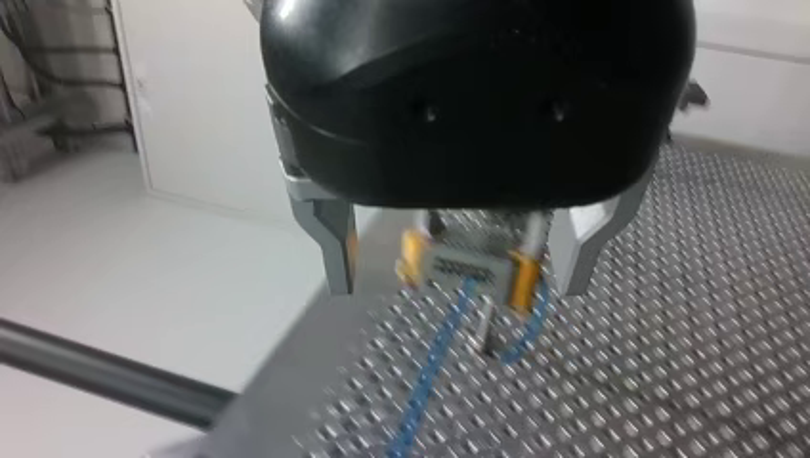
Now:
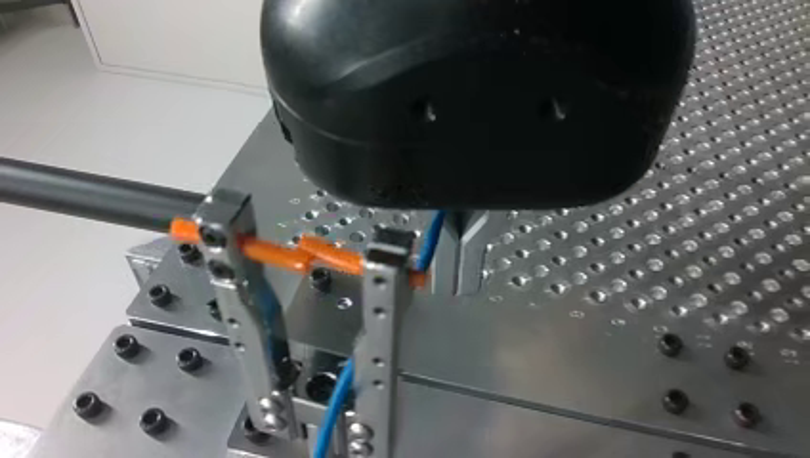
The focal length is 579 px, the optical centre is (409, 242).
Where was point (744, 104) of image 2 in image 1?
[761, 340]
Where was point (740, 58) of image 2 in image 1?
[757, 288]
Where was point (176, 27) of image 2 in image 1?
[227, 166]
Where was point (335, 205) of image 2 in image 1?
[352, 422]
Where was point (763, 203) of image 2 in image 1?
out of view
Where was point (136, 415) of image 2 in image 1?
out of view
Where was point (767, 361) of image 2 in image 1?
out of view
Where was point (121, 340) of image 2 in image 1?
out of view
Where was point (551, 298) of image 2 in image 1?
out of view
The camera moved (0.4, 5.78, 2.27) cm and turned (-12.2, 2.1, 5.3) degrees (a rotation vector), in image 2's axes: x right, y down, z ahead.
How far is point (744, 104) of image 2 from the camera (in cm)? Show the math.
In image 1: (761, 340)
Lens distortion: small
With the camera's turn undone = (761, 340) rotated by (12.2, -2.1, -5.3) degrees = (732, 184)
Shift in y = 184 − 104 = 80 px
Pixels from centre = 184 − 242 = -58 px
Depth = (focal length × move down − pixels from centre × move ahead) ÷ shift = (579 × 5.78 − (-58) × 2.27) ÷ 80 = (3346.62 − (-131.66)) ÷ 80 = 3478.28 ÷ 80 = 43.5 cm
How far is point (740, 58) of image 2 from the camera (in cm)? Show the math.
In image 1: (757, 288)
Lens distortion: small
With the camera's turn undone = (757, 288) rotated by (12.2, -2.1, -5.3) degrees = (730, 133)
Shift in y = 133 − 58 = 75 px
Pixels from centre = 133 − 242 = -109 px
Depth = (focal length × move down − pixels from centre × move ahead) ÷ shift = (579 × 5.78 − (-109) × 2.27) ÷ 75 = (3346.62 − (-247.43)) ÷ 75 = 3594.05 ÷ 75 = 47.9 cm
